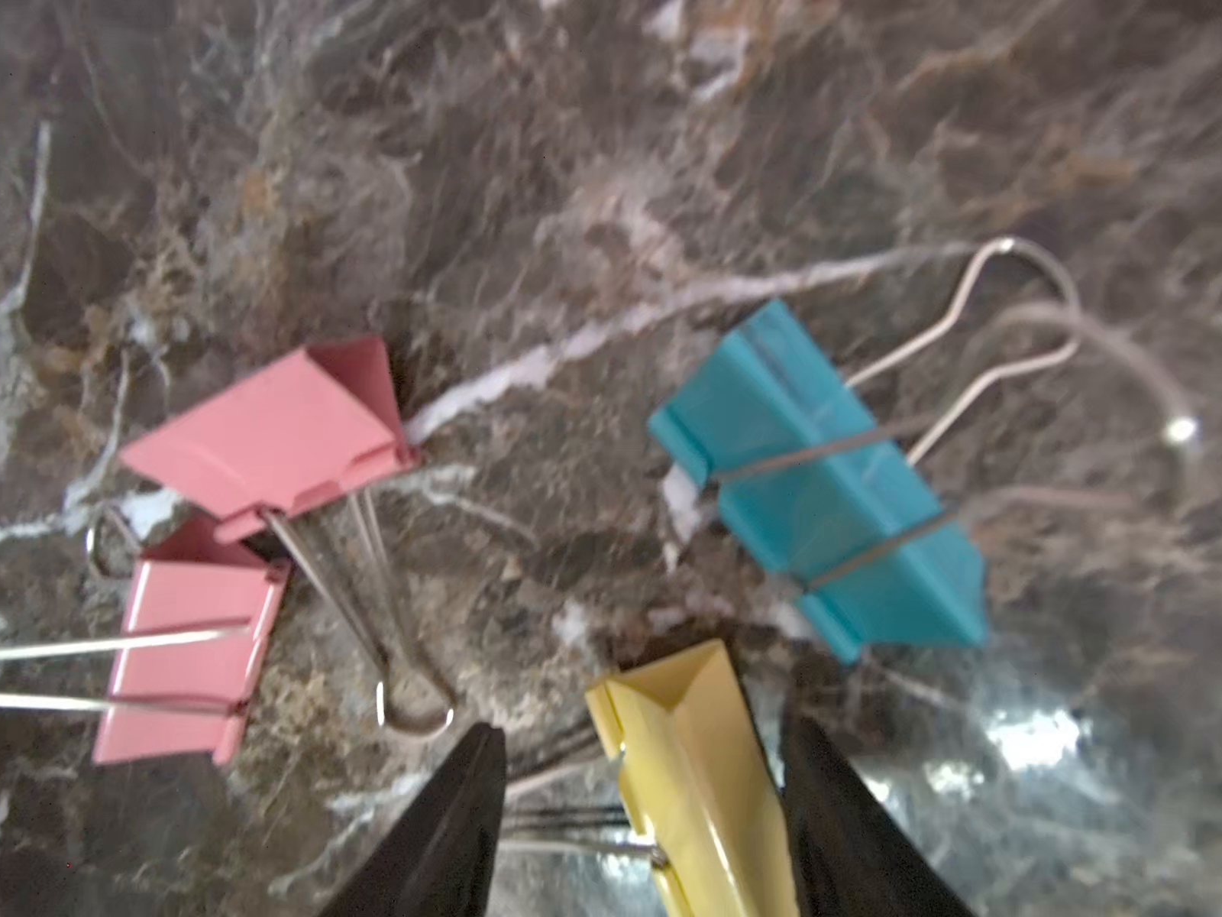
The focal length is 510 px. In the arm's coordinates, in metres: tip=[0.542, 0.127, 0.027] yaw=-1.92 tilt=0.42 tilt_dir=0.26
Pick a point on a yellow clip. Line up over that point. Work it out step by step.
Yellow clip: pixel (694, 777)
Spot straight below the gripper: (638, 753)
Error right in the picture ≈ 0.011 m
Error up in the picture ≈ 0.002 m
Picture right, in the arm's axes = (cos(yaw), sin(yaw)) = (cos(-1.92), sin(-1.92)) = (-0.342, -0.940)
Picture up, in the arm's axes = (-sin(yaw), cos(yaw)) = (0.940, -0.342)
Move = error right × picture right + error up × picture up = 0.011 × (-0.342, -0.940) + 0.002 × (0.940, -0.342) = (-0.002, -0.011) m
Goal = tip + move = (0.542, 0.127) + (-0.002, -0.011) = (0.540, 0.116) m
Distance to move = √((-0.002)² + (-0.011)²) = 0.011 m
Lined up before the move (within 0.02 m)? 0.011 < 0.02, so yes
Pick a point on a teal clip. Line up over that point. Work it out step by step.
Teal clip: pixel (819, 476)
Spot straight below the gripper: (638, 753)
Error right in the picture ≈ 0.028 m
Error up in the picture ≈ 0.052 m
Picture right, in the arm's axes = (cos(yaw), sin(yaw)) = (cos(-1.92), sin(-1.92)) = (-0.342, -0.940)
Picture up, in the arm's axes = (-sin(yaw), cos(yaw)) = (0.940, -0.342)
Move = error right × picture right + error up × picture up = 0.028 × (-0.342, -0.940) + 0.052 × (0.940, -0.342) = (0.039, -0.044) m
Goal = tip + move = (0.542, 0.127) + (0.039, -0.044) = (0.581, 0.083) m
Distance to move = √(0.039² + (-0.044)²) = 0.059 m
Lined up before the move (within 0.02 m)? 0.059 ≥ 0.02, so no
